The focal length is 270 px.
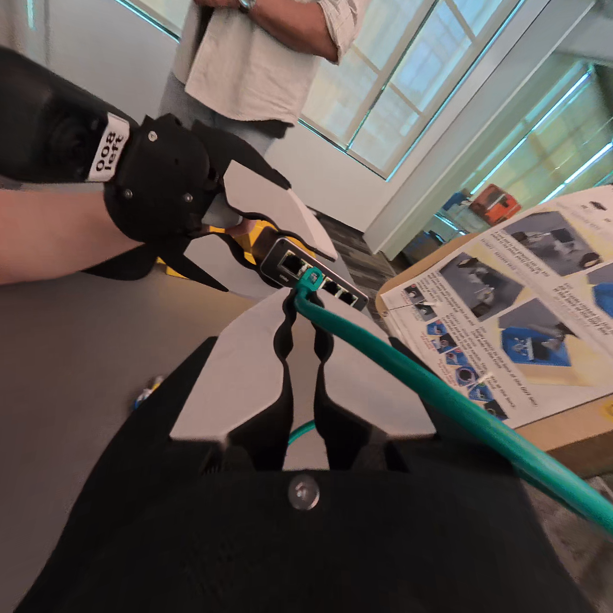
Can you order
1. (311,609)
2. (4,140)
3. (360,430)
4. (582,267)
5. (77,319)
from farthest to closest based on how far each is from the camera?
(582,267), (77,319), (4,140), (360,430), (311,609)

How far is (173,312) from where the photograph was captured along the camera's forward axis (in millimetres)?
427

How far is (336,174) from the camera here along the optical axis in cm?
307.1

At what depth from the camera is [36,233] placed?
290 millimetres

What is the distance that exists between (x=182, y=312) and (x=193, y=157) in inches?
12.36

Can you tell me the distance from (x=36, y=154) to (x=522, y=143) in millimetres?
4971

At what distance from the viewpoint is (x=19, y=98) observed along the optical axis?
96 mm

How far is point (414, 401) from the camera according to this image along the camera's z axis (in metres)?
0.072

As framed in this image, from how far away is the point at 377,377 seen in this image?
0.080 meters

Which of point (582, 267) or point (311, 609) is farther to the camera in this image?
point (582, 267)

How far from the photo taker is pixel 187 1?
1900 mm

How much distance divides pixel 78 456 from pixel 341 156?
327.6cm

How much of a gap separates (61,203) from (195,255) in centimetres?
23.0

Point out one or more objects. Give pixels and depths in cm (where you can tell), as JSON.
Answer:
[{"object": "grey tabletop", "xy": [59, 350], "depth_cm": 31.0}, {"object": "green ethernet cord", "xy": [436, 394]}, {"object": "pale shirt", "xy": [251, 58], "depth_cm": 87.4}]

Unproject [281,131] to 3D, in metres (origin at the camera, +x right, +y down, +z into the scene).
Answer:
(-0.093, -0.660, 1.006)

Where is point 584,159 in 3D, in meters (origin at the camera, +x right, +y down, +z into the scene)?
(4.198, -2.211, 3.995)

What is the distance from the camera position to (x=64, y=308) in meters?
0.344

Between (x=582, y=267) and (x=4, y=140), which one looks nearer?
(x=4, y=140)
